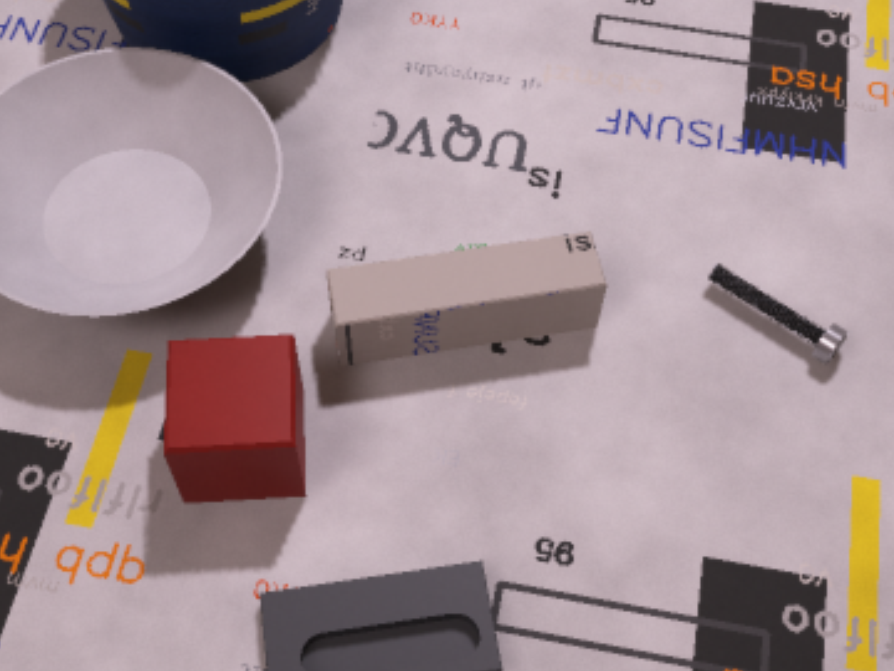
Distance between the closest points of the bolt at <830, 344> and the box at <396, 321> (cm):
4.7
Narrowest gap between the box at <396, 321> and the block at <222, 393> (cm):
1.7
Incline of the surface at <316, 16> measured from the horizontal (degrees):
81
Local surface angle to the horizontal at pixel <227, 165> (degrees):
39
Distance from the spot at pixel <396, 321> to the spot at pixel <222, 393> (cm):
7.2
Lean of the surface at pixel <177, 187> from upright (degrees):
90
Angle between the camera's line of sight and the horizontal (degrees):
59
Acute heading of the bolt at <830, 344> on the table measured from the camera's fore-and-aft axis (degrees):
53
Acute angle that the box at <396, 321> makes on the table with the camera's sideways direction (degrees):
11
